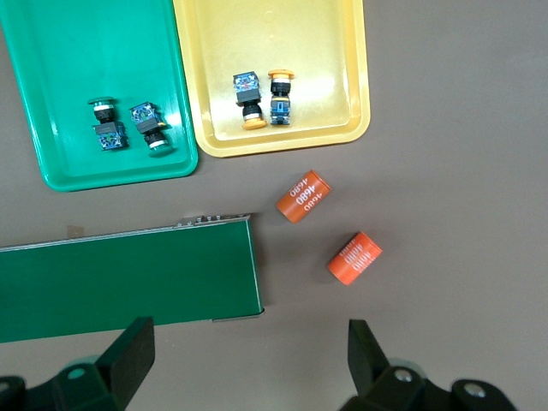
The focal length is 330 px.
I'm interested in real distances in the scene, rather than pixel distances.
The Euclidean distance from pixel (133, 23) to pixel (73, 241) measures 34 centimetres.
Relative to the camera, pixel (73, 241) sits at a depth of 50 centimetres.
A string stretched from pixel (305, 349) to pixel (486, 80) would measure 54 centimetres.
The camera sees pixel (305, 349) at a depth of 60 centimetres.
The camera's distance to pixel (168, 146) comes out to 52 centimetres.
The z-distance from the camera to pixel (486, 80) is 50 centimetres.
